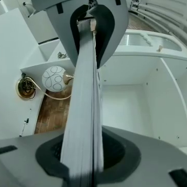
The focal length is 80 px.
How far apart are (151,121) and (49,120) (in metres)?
0.68

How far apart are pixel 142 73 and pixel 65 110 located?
1.861 feet

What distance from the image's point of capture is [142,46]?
30.1 cm

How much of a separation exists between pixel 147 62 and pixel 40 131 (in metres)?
0.82

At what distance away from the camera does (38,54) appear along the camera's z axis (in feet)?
1.73

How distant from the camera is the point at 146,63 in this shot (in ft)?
1.10

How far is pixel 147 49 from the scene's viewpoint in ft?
0.94

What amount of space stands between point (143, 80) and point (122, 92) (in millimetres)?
159

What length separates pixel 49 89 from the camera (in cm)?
33.8

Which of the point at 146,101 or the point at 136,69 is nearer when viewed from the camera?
the point at 136,69

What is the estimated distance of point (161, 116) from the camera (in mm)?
303

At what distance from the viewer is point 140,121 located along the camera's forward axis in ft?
1.30

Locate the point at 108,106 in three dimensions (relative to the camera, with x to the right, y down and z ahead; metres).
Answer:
(0.094, 0.082, 0.465)

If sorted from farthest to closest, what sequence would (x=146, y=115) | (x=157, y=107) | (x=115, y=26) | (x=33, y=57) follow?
1. (x=33, y=57)
2. (x=146, y=115)
3. (x=157, y=107)
4. (x=115, y=26)

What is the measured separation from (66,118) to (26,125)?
293 millimetres

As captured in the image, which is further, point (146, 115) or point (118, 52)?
point (146, 115)

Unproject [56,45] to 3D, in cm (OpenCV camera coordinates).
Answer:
(-28.8, -37.8, 50.8)

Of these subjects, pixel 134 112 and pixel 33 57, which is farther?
pixel 33 57

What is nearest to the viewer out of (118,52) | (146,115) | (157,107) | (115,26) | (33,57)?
(115,26)

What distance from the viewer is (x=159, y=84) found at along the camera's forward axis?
12.64 inches

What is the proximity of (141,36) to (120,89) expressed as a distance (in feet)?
1.25

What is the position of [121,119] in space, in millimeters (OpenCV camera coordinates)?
(161, 148, 422)

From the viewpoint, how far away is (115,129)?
3.70 inches
